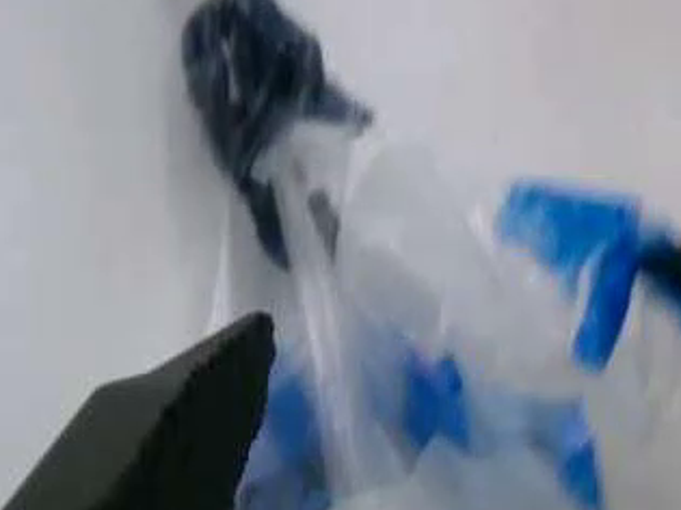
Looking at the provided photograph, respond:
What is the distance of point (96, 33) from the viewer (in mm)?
328

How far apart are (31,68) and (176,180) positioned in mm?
63

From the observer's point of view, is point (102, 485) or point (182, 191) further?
point (182, 191)

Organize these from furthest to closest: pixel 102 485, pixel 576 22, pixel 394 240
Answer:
pixel 576 22 > pixel 394 240 > pixel 102 485

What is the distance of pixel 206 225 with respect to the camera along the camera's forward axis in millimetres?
343

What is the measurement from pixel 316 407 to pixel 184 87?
0.125 metres

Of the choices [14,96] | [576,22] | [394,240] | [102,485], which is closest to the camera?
[102,485]

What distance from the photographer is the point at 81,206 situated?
0.319 m

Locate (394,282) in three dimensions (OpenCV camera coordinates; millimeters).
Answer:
(29, 11, 365)

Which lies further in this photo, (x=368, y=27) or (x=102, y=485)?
(x=368, y=27)

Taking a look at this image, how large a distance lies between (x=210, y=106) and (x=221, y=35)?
0.024m

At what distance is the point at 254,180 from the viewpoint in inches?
13.39

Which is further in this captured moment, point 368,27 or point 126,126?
point 368,27

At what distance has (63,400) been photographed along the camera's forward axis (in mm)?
309

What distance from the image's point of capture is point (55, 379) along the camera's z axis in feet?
1.011

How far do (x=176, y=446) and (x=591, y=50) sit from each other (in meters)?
0.452

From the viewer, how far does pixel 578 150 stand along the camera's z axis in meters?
0.469

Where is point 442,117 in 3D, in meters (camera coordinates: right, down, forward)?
(0.061, -0.060, 0.415)

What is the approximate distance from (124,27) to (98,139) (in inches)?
1.56

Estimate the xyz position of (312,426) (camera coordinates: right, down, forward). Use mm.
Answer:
(-12, 60, 327)

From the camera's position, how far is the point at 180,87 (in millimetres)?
343

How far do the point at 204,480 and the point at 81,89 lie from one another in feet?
0.806

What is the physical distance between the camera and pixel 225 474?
113 millimetres
